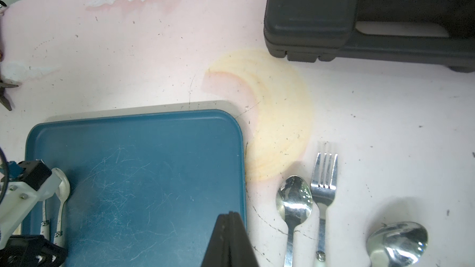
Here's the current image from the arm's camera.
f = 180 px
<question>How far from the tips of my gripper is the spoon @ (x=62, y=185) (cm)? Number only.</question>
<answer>31.9</answer>
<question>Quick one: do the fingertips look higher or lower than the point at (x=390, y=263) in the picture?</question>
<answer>higher</answer>
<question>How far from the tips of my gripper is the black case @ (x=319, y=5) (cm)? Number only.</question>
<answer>16.3</answer>
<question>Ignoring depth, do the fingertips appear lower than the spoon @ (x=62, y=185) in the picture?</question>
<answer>yes</answer>
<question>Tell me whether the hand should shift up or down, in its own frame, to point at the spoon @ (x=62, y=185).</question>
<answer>down</answer>
